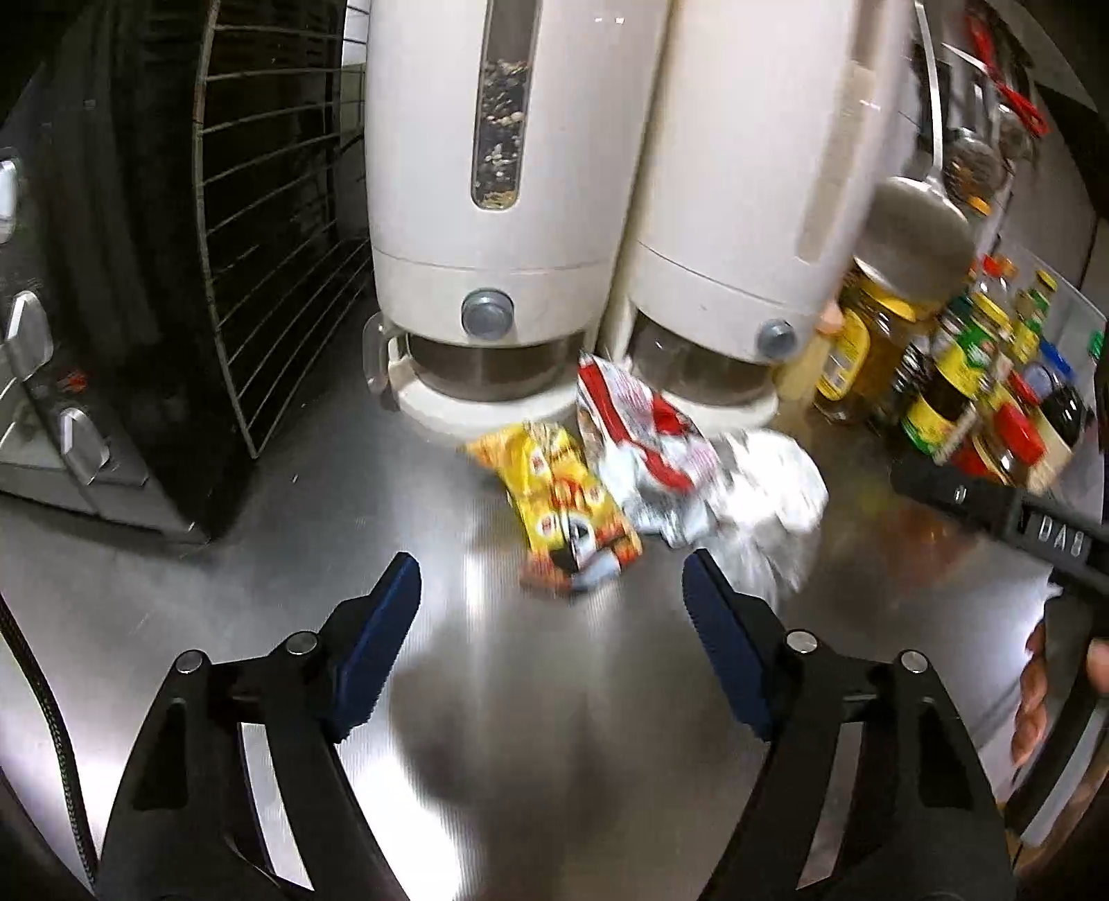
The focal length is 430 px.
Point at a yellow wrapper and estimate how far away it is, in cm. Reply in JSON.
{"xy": [561, 505], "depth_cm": 20.6}
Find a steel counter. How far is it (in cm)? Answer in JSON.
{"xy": [276, 526], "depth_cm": 20.5}
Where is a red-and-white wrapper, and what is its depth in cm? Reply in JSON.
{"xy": [638, 430], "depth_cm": 23.1}
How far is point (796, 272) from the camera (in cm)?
20.4
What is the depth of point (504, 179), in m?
0.160
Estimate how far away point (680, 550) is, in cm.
23.2
